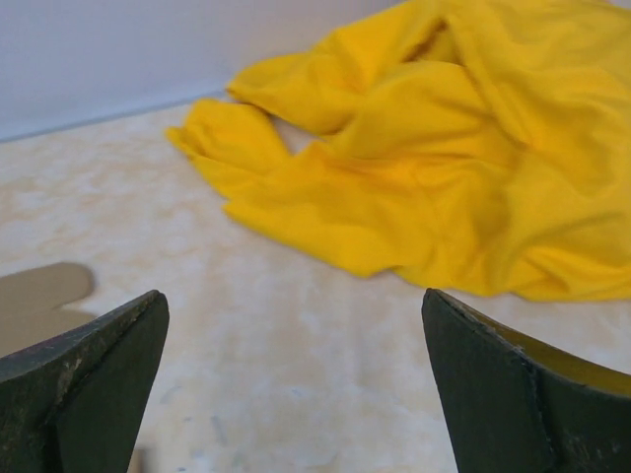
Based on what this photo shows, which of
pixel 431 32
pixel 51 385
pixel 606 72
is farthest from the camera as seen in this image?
pixel 431 32

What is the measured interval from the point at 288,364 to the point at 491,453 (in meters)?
0.26

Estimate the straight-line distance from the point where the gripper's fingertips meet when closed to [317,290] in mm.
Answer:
220

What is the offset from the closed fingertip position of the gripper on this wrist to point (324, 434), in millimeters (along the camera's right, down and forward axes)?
(14, 124, 163)

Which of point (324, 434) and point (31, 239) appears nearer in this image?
point (324, 434)

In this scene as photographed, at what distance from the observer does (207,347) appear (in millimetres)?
361

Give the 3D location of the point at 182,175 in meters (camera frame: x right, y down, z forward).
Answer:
(-0.145, -0.066, 0.462)

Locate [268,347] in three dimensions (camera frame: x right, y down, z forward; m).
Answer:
(-0.039, 0.092, 0.351)

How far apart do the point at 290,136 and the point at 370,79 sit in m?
0.10

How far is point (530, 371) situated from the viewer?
0.267 feet

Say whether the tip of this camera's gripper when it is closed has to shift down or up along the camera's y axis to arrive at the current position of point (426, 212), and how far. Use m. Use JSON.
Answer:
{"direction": "up", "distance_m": 0.041}

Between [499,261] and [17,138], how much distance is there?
60.3 centimetres

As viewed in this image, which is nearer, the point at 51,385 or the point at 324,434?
the point at 51,385

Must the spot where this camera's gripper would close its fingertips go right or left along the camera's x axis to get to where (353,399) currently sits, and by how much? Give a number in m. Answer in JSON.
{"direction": "right", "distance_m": 0.036}

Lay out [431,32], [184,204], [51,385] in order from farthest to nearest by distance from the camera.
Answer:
[184,204], [431,32], [51,385]

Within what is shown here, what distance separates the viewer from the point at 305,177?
1.309ft

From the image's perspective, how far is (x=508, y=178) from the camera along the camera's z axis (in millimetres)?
324

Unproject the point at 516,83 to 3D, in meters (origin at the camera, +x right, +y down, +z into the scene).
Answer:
(0.143, -0.109, 0.306)

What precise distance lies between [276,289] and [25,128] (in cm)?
43.9

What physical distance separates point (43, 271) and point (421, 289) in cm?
38.0

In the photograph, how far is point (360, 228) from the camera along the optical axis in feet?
1.14

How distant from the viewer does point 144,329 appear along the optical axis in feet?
0.40

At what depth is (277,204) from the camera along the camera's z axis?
37.6cm

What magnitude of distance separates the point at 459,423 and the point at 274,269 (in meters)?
0.28

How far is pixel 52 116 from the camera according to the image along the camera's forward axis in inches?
21.60

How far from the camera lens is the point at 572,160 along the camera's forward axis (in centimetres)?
29.1
